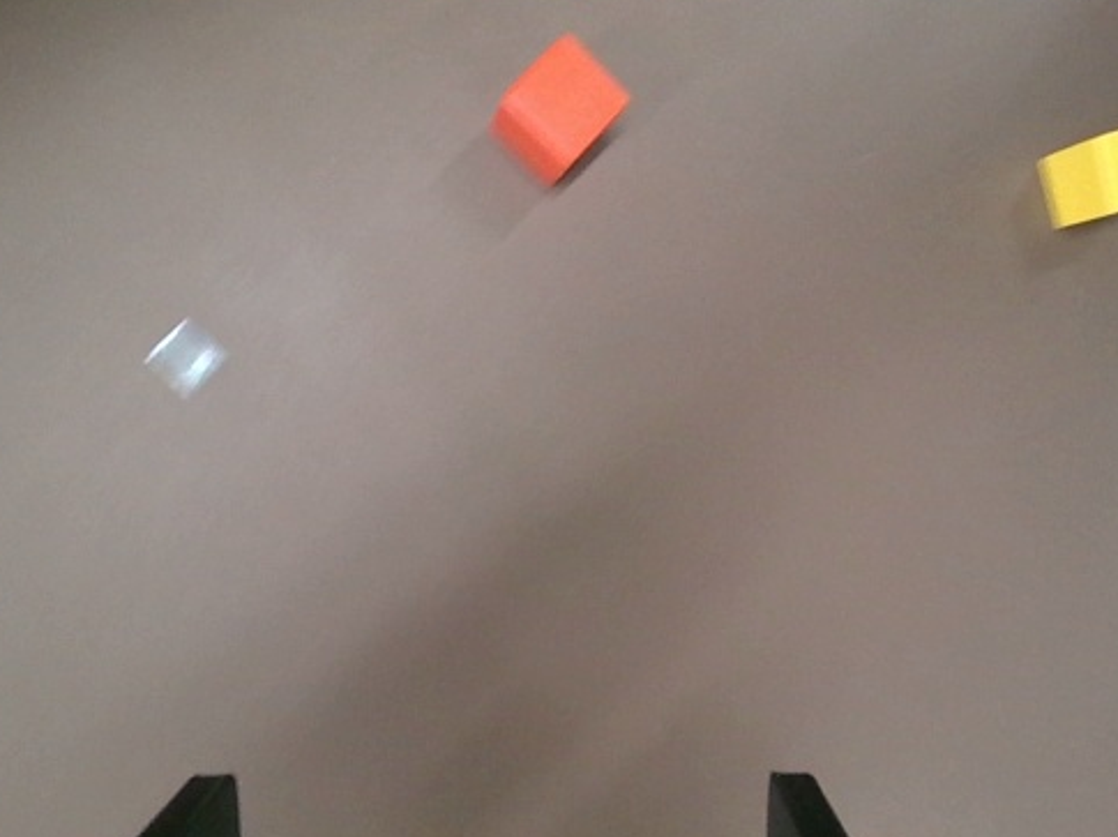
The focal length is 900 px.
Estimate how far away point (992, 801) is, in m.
0.604
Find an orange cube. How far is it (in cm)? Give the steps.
Position in the image: (563, 104)
Edge pixels: (514, 152), (601, 66)
Size in pixels = √((601 - 514)² + (152 - 66)²) = 122 px
Physical size ≈ 6.6 cm
Distance from the camera = focal length × physical size / size in pixels = 900 × 6.6 / 122 = 48.7 cm
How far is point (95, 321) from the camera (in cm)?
46.9
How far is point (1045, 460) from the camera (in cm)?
60.6
